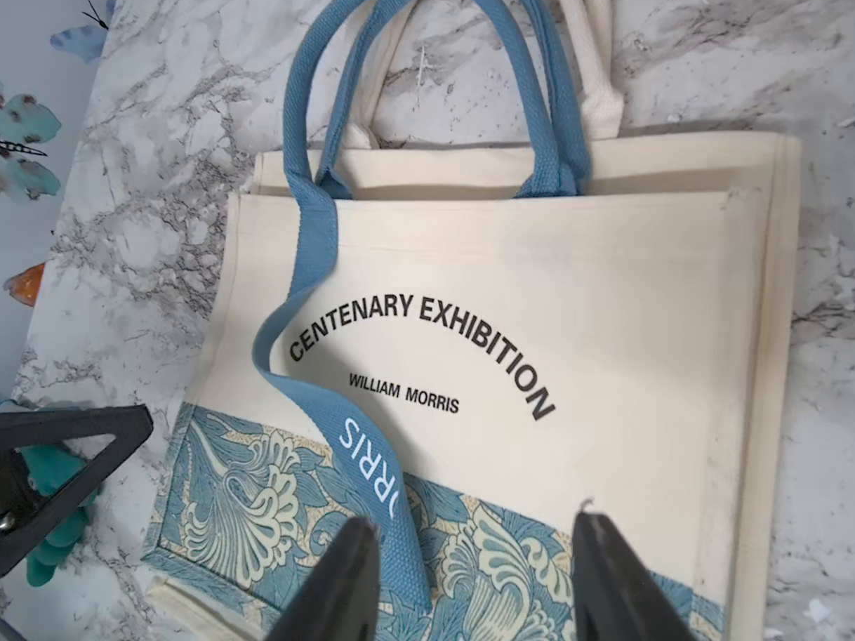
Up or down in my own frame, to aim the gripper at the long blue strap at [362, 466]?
down
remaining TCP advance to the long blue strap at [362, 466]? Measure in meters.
0.127 m
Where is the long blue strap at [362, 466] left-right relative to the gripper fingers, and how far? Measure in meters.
0.057 m left
